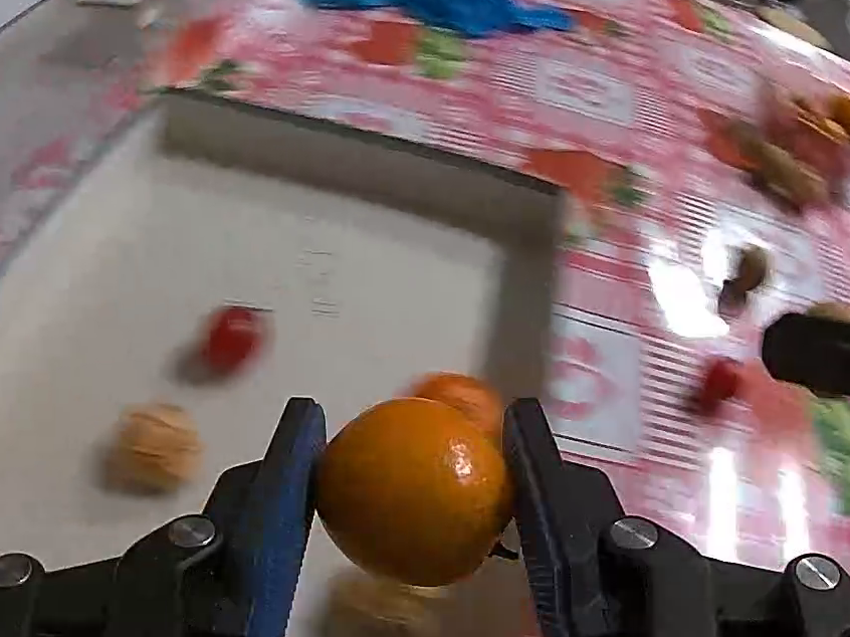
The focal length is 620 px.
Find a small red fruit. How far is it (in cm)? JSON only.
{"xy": [237, 329], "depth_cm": 21.4}
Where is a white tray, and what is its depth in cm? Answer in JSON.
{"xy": [394, 260], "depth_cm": 27.6}
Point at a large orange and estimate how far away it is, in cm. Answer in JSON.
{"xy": [416, 496], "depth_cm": 9.4}
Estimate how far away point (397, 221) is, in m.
0.293
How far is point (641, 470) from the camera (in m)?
0.221
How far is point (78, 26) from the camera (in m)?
1.487
